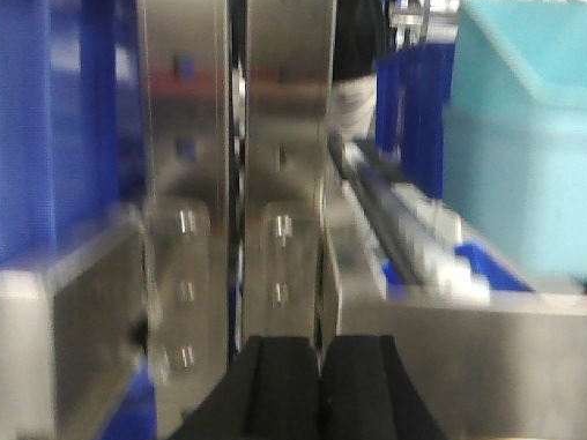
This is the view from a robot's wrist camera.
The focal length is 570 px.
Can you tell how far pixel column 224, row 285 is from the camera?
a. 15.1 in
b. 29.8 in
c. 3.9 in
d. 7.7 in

a. 15.1 in

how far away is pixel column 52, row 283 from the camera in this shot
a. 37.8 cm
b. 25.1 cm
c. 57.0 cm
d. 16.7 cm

b. 25.1 cm

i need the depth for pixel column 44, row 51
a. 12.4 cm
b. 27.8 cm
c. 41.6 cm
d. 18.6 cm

b. 27.8 cm

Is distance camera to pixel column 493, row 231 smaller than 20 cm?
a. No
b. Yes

a. No

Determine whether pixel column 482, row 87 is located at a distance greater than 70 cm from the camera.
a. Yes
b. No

b. No

